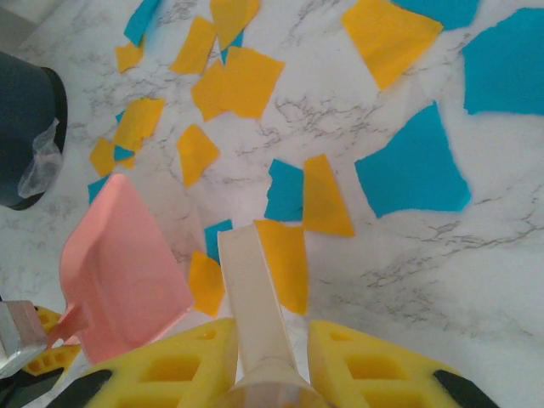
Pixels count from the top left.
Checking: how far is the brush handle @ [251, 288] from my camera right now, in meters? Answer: Around 0.154 meters.
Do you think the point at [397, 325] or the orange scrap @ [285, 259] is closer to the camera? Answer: The point at [397, 325].
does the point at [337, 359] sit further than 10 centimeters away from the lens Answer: No.
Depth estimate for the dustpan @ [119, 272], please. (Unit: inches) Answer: Around 12.2 inches.
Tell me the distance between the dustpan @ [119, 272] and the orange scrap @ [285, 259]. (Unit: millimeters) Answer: Around 158 millimeters.
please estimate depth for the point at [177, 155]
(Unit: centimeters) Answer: Around 35.0 centimeters.
